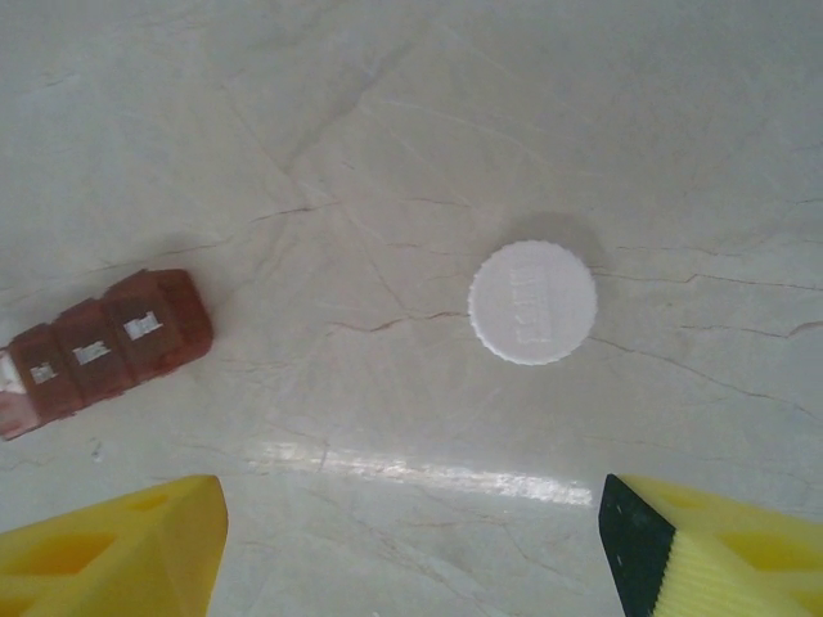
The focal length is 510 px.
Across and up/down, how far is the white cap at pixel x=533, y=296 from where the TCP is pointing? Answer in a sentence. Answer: For the TCP to aim directly at the white cap at pixel x=533, y=296, the required in-plane correction is 4 centimetres to the right and 0 centimetres up.
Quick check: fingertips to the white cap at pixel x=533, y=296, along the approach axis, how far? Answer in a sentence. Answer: For the fingertips to be even with the white cap at pixel x=533, y=296, the arm must advance 8 centimetres.
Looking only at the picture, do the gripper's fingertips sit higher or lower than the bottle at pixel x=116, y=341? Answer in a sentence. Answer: The gripper's fingertips are lower in the picture.
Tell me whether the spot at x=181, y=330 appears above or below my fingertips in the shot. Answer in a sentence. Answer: In the shot, the spot at x=181, y=330 is above the fingertips.
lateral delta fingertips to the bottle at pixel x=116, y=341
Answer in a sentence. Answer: With respect to the gripper tips, the lateral displacement of the bottle at pixel x=116, y=341 is 12 centimetres to the left.
